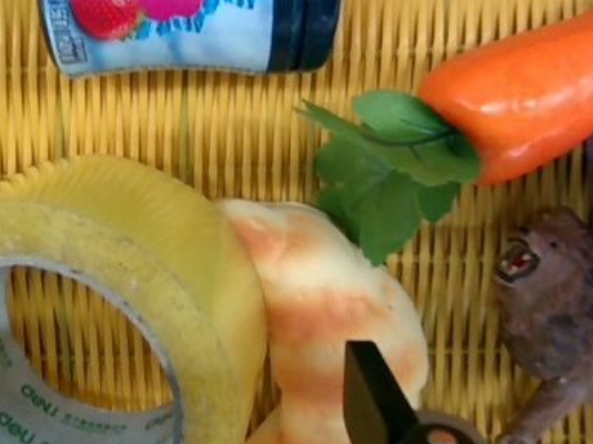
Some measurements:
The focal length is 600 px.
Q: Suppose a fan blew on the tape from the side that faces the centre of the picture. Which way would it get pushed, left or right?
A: Left.
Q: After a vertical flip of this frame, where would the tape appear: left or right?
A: Left.
